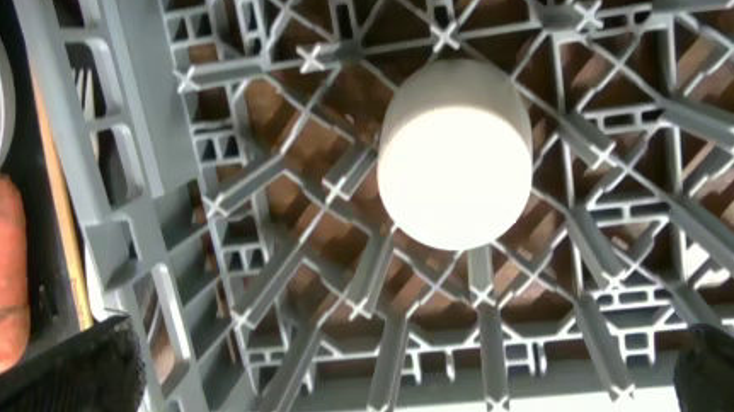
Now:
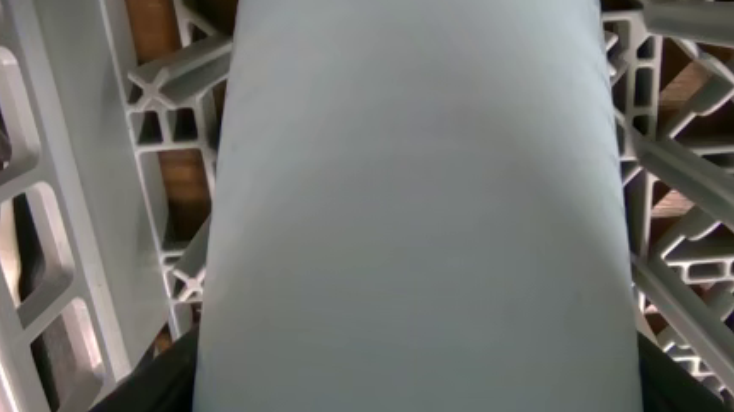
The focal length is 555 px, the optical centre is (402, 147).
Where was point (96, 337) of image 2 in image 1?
[138, 159]
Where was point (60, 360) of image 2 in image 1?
[113, 164]
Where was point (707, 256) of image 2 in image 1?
[620, 110]
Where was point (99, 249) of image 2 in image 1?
[142, 101]
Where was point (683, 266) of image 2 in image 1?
[601, 120]
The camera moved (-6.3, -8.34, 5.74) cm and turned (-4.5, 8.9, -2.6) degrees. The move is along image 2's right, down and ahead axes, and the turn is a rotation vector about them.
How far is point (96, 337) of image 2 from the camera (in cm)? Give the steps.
Same point in image 1: (138, 159)
Lens distortion: small
Without the rotation = (138, 159) rotated by (4.5, -8.9, 2.6) degrees = (23, 99)
Parallax in y = 99 - 337 = -238 px
Pixels from centre = 99 - 147 = -48 px
Depth = (focal length · move down - pixels from centre · move ahead) / parallax = (555 · (-8.34) - (-48) · 5.74) / (-238) = (-4628.7 - (-275.52)) / (-238) = -4353.18 / (-238) = 18.3 cm
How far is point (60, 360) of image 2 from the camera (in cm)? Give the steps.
Same point in image 1: (113, 164)
Lens distortion: small
Without the rotation = (113, 164) rotated by (4.5, -8.9, 2.6) degrees = (-7, 103)
Parallax in y = 103 - 360 = -257 px
Pixels from centre = 103 - 147 = -44 px
Depth = (focal length · move down - pixels from centre · move ahead) / parallax = (555 · (-8.34) - (-44) · 5.74) / (-257) = (-4628.7 - (-252.56)) / (-257) = -4376.14 / (-257) = 17.0 cm
